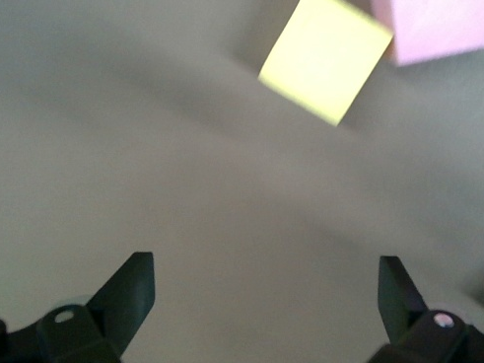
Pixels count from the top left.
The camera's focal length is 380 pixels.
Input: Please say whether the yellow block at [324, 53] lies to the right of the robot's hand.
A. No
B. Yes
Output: B
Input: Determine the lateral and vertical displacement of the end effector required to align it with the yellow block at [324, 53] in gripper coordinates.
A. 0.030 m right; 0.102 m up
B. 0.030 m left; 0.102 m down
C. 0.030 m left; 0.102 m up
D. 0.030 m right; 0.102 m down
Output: A
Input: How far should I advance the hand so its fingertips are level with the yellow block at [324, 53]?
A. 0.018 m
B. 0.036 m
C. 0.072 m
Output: C
